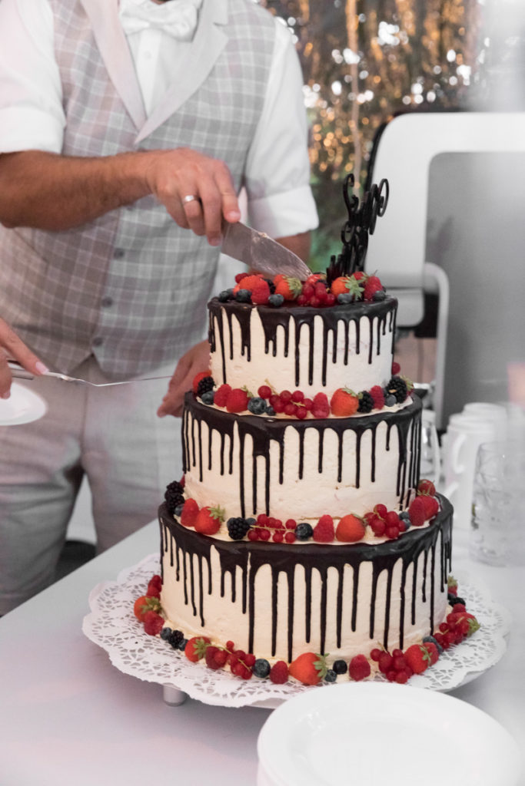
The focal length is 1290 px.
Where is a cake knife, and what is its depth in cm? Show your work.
Pixel: (261, 252)
Edges: (223, 232), (309, 275)
Apparent size = sqrt((309 - 223)**2 + (275 - 232)**2) = 96 px
Actual size ~ 10.2 cm
Distance = focal length * actual size / apparent size = 1290 * 10.2 / 96 = 137.1 cm
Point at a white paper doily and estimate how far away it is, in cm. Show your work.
Pixel: (261, 692)
Edges: (85, 632), (500, 655)
Apparent size = sqrt((500 - 85)**2 + (655 - 632)**2) = 416 px
Actual size ~ 39.0 cm
Distance = focal length * actual size / apparent size = 1290 * 39.0 / 416 = 120.9 cm
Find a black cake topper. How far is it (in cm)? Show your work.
Pixel: (357, 227)
Edges: (330, 283), (383, 177)
Apparent size = sqrt((383 - 330)**2 + (283 - 177)**2) = 119 px
Actual size ~ 11.5 cm
Distance = focal length * actual size / apparent size = 1290 * 11.5 / 119 = 124.7 cm
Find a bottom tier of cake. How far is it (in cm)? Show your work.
Pixel: (305, 591)
Edges: (161, 591), (445, 591)
Apparent size = 445 - 161 = 284 px
Actual size ~ 26.4 cm
Distance = focal length * actual size / apparent size = 1290 * 26.4 / 284 = 119.9 cm
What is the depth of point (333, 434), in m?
1.183
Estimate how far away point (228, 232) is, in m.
1.370
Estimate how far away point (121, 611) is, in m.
1.290
